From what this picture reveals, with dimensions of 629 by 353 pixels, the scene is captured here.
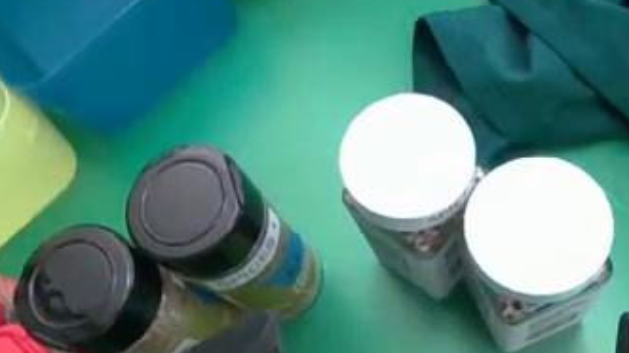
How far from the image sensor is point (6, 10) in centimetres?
44.5

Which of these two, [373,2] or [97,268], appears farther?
[373,2]

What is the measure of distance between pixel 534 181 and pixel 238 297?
0.419 feet

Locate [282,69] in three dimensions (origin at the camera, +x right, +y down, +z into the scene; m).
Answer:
(-0.017, -0.061, 0.367)

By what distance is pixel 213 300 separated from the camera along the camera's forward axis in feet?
0.869

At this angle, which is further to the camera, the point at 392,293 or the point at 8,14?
the point at 8,14

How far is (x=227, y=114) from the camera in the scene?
36.4cm

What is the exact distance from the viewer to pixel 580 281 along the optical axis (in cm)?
17.1

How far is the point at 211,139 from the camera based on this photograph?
35.9 centimetres

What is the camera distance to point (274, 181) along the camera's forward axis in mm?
338

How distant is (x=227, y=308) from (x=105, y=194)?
0.126 metres

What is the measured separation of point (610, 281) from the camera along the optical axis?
26.8 cm

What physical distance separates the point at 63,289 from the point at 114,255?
2.1 centimetres

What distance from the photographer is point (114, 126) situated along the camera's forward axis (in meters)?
0.369

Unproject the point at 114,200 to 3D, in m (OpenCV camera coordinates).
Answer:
(-0.110, 0.014, 0.360)

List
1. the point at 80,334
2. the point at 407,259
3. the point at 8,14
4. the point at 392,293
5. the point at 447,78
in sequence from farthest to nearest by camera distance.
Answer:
the point at 8,14
the point at 447,78
the point at 392,293
the point at 407,259
the point at 80,334

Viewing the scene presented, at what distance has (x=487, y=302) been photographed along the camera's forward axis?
8.55 inches

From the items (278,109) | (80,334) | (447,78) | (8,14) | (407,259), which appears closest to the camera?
(80,334)

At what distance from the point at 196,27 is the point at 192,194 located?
165mm

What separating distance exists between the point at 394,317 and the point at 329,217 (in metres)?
0.063

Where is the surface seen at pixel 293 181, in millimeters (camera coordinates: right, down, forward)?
(-10, 3, 335)

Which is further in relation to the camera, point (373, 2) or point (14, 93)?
point (373, 2)
